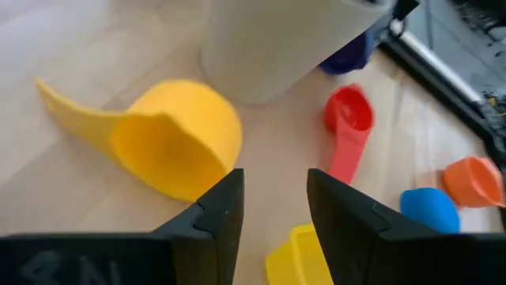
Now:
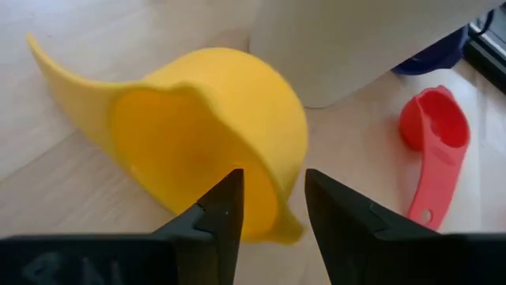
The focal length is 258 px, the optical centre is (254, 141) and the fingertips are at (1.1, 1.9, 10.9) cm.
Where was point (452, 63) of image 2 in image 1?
[362, 66]
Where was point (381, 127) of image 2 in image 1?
[310, 115]
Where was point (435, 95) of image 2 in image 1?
[347, 91]
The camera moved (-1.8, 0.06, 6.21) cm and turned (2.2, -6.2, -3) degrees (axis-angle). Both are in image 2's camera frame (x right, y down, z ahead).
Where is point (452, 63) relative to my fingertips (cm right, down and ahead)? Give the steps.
In image 1: (362, 66)
Lens distortion: small
With the camera's turn undone = (362, 66) rotated by (-2.2, 6.2, 3) degrees = (399, 80)
Disparity in x = 399 - 452 = -53 px
Pixels from centre = 399 - 254 = 145 px
Depth = (focal length × move right - pixels from centre × move ahead) / disparity = (258 × (-1.8) - 145 × 6.21) / (-53) = (-464.4 - 900.45) / (-53) = -1364.85 / (-53) = 25.8 cm
Right of the camera ≈ 20.2 cm
Down from the camera ≈ -7.9 cm
Offset = (right, down, depth) - fingertips = (20.2, -7.9, 25.8) - (1.1, 1.9, 10.9) = (19.1, -9.8, 14.9) cm
Would the fingertips close on that exact spot? no
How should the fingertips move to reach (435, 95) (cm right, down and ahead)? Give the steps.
In image 1: (347, 91)
Lens distortion: small
With the camera's turn undone = (347, 91) rotated by (-2.2, 6.2, 3) degrees = (382, 105)
Disparity in x = 382 - 435 = -53 px
Pixels from centre = 382 - 254 = 128 px
Depth = (focal length × move right - pixels from centre × move ahead) / disparity = (258 × (-1.8) - 128 × 6.21) / (-53) = (-464.4 - 794.88) / (-53) = -1259.28 / (-53) = 23.8 cm
Right of the camera ≈ 16.9 cm
Down from the camera ≈ -4.3 cm
Offset = (right, down, depth) - fingertips = (16.9, -4.3, 23.8) - (1.1, 1.9, 10.9) = (15.8, -6.2, 12.9) cm
Would the fingertips close on that exact spot? no
